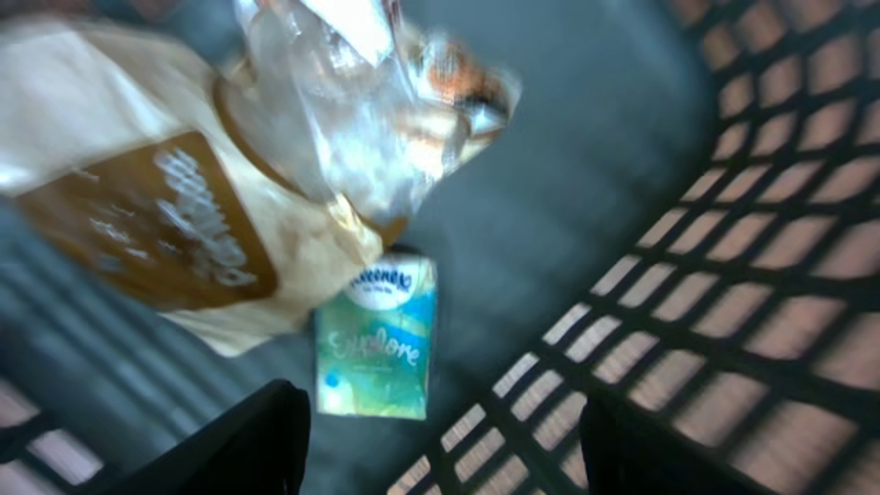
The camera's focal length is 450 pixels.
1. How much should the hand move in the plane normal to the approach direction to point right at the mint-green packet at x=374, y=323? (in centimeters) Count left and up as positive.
(3.1, -5.2)
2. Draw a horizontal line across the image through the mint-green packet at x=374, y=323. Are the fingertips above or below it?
below
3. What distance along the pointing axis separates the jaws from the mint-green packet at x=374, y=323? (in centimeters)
10.3
